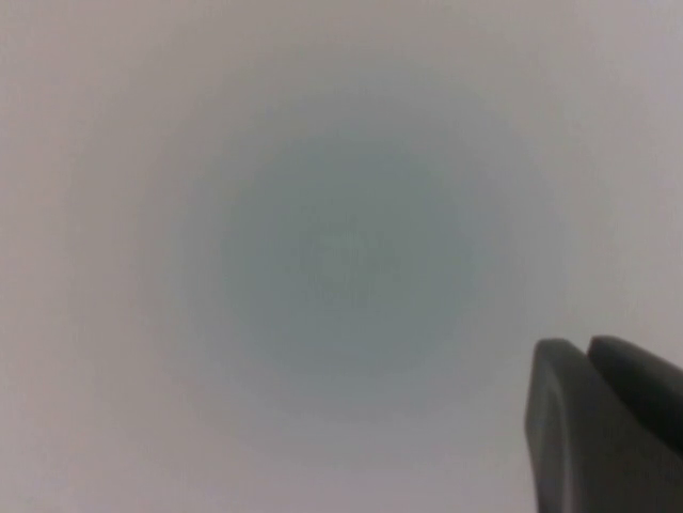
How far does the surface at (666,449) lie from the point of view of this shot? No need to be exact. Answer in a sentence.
The camera sees the surface at (666,449) at a depth of 8 centimetres.
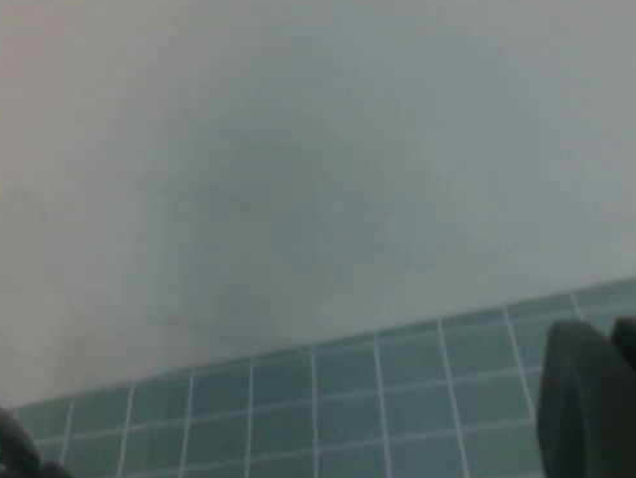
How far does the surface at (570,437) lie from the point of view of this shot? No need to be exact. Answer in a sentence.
The camera sees the surface at (570,437) at a depth of 8 centimetres.
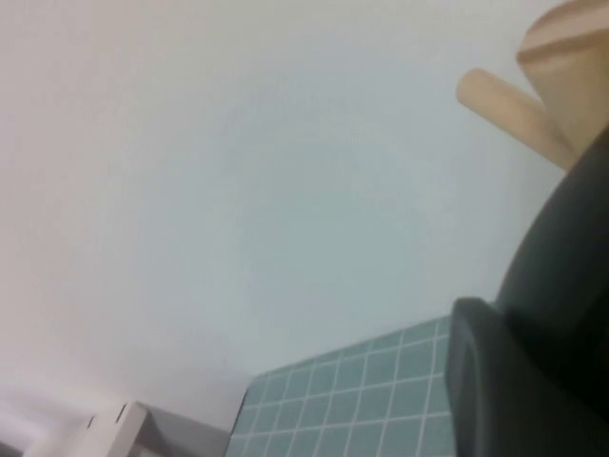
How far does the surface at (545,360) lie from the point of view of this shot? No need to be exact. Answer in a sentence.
The camera sees the surface at (545,360) at a depth of 9 centimetres.
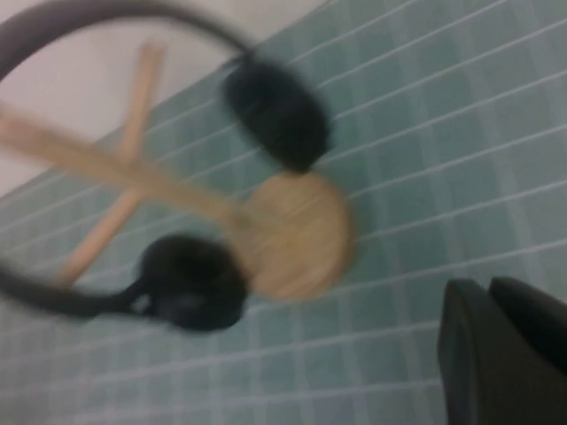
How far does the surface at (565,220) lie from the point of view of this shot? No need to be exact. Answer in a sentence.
The camera sees the surface at (565,220) at a depth of 29 centimetres.
